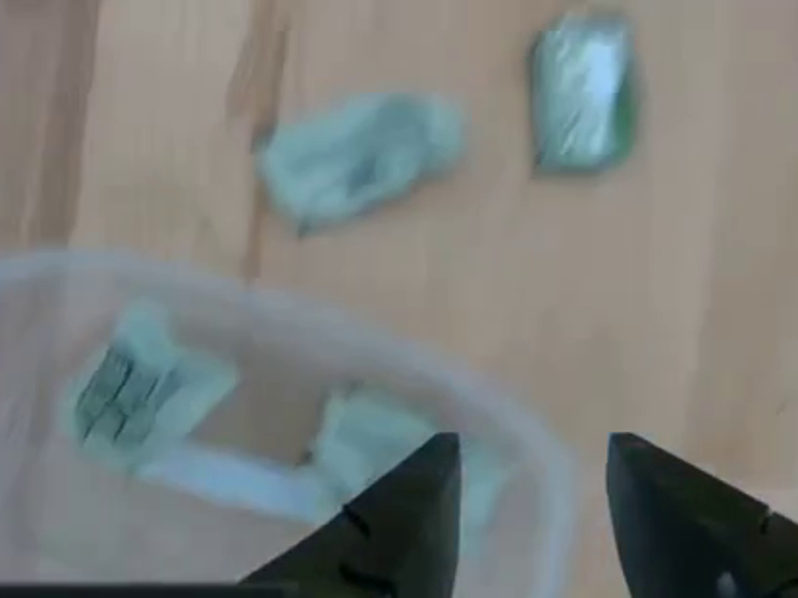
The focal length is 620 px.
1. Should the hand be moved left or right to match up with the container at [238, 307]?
Left
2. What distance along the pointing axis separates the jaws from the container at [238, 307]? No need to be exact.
Roughly 8 centimetres
